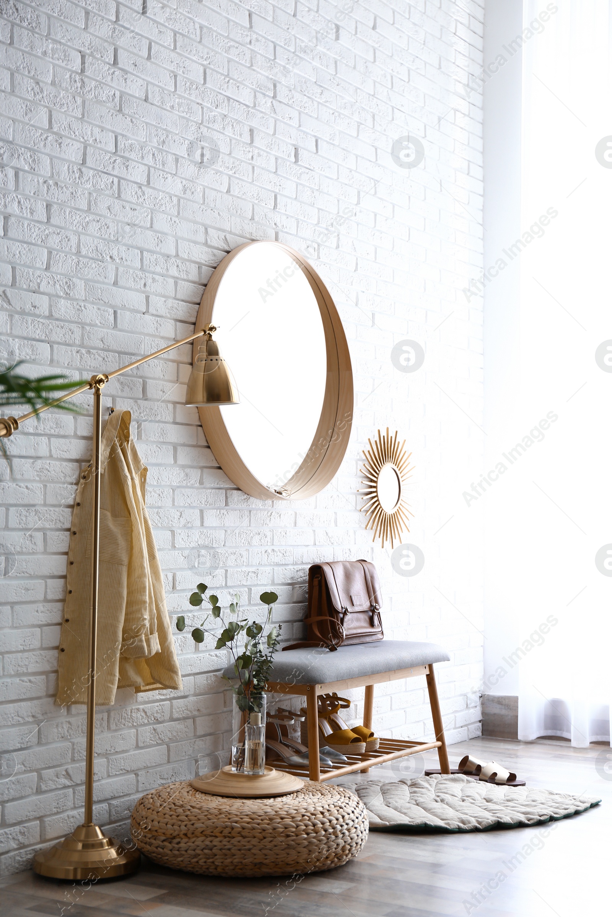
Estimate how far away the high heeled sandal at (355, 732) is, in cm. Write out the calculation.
Opposite edges: (323, 695), (367, 752)
Real size ≈ 23.4 cm
Size in pixels = sqrt((367 - 323)^2 + (752 - 695)^2) = 72 px
Focal length ≈ 950 px
Distance from the camera = focal length * real size / size in pixels = 950 * 23.4 / 72 = 308.8 cm
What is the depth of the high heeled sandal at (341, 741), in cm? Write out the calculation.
Opposite edges: (319, 731), (365, 745)
Real size ≈ 14.9 cm
Size in pixels = sqrt((365 - 319)^2 + (745 - 731)^2) = 48 px
Distance from the camera = focal length * real size / size in pixels = 950 * 14.9 / 48 = 294.9 cm
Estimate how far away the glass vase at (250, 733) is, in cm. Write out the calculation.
Opposite edges: (253, 695), (252, 774)
Real size ≈ 20.4 cm
Size in pixels = sqrt((253 - 252)^2 + (774 - 695)^2) = 79 px
Distance from the camera = focal length * real size / size in pixels = 950 * 20.4 / 79 = 245.3 cm
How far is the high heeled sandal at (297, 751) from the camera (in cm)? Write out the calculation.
Opposite edges: (265, 741), (332, 767)
Real size ≈ 21.4 cm
Size in pixels = sqrt((332 - 265)^2 + (767 - 741)^2) = 72 px
Distance from the camera = focal length * real size / size in pixels = 950 * 21.4 / 72 = 282.4 cm
